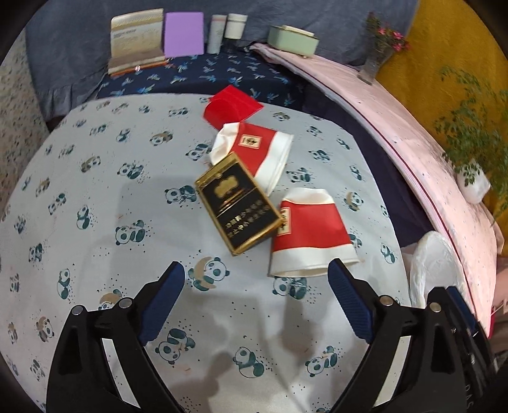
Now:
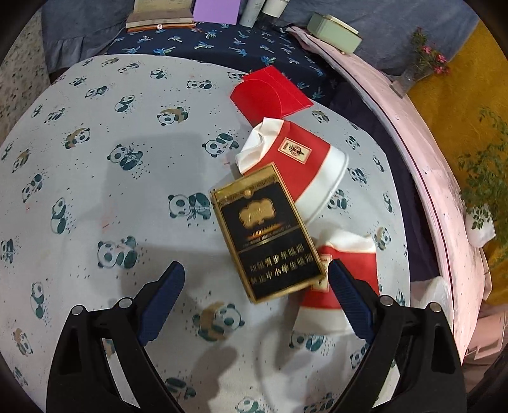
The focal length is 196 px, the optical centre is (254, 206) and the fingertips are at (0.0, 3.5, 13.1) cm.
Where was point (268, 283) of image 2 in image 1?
[241, 234]
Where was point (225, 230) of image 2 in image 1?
[206, 204]
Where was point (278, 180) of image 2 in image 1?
[238, 162]
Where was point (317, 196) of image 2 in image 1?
[271, 168]
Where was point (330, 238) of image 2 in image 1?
[286, 195]
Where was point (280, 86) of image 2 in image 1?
[237, 99]
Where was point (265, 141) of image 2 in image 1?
[228, 140]
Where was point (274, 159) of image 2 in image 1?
[236, 151]
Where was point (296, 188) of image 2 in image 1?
[254, 166]
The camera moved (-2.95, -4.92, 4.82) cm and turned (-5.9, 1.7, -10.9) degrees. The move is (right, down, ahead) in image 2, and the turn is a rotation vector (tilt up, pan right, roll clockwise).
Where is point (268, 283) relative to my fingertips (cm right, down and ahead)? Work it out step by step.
In image 1: (241, 234)
Lens distortion: small
Without the rotation = (241, 234) rotated by (5.9, -1.7, 10.9) degrees = (232, 210)
Shift in y = 210 - 283 = -73 px
Pixels from centre = 210 - 206 = 4 px
Depth = (focal length · move down - pixels from centre · move ahead) / shift = (196 · (-4.92) - 4 · 4.82) / (-73) = (-964.32 - 19.28) / (-73) = -983.6 / (-73) = 13.5 cm
Right of the camera ≈ 1.0 cm
Down from the camera ≈ 5.7 cm
Offset = (right, down, depth) - fingertips = (1.0, 5.7, 13.5) - (0.0, 3.5, 13.1) = (1.0, 2.2, 0.4) cm
If I closed now, would that point be between the fingertips? no
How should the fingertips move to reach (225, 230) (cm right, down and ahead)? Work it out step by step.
In image 1: (206, 204)
Lens distortion: small
Without the rotation = (206, 204) rotated by (5.9, -1.7, 10.9) degrees = (203, 174)
Shift in y = 174 - 230 = -56 px
Pixels from centre = 174 - 206 = -32 px
Depth = (focal length · move down - pixels from centre · move ahead) / shift = (196 · (-4.92) - (-32) · 4.82) / (-56) = (-964.32 - (-154.24)) / (-56) = -810.08 / (-56) = 14.5 cm
Right of the camera = (x - centre x) · depth / focal length = (225 - 254) · 14.5 / 196 = -2.1 cm
Down from the camera = (y - centre y) · depth / focal length = (230 - 206) · 14.5 / 196 = 1.8 cm
Offset = (right, down, depth) - fingertips = (-2.1, 1.8, 14.5) - (0.0, 3.5, 13.1) = (-2.1, -1.7, 1.4) cm
If I closed now, would that point be between the fingertips? no
